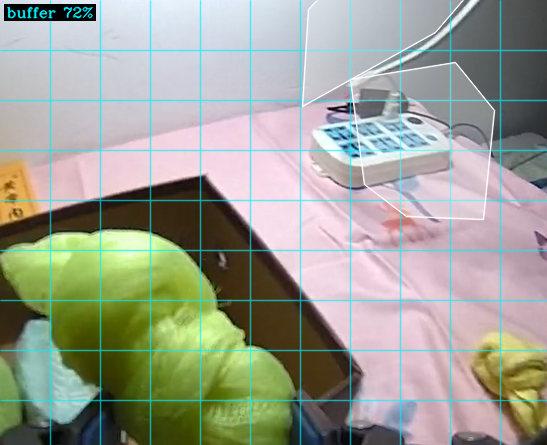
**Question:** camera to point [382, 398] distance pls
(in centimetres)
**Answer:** roughly 36.9cm

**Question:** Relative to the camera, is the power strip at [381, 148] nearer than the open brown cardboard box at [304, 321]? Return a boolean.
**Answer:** false

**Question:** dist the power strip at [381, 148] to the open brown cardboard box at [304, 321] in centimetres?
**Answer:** roughly 35.4cm

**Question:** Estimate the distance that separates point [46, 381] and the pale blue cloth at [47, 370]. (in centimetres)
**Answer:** roughly 0.9cm

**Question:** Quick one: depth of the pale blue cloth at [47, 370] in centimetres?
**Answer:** roughly 32.6cm

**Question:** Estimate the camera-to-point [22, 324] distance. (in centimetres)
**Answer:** roughly 36.6cm

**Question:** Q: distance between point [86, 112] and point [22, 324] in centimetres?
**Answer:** roughly 30.4cm

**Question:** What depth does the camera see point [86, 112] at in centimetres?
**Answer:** roughly 58.0cm

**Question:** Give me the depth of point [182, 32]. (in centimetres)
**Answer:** roughly 59.0cm

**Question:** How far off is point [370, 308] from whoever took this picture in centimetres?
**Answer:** roughly 43.9cm

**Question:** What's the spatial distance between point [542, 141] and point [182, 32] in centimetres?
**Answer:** roughly 86.3cm

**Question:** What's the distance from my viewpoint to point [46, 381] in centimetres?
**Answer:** roughly 31.8cm

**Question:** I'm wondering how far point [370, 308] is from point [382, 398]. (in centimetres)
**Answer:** roughly 9.0cm

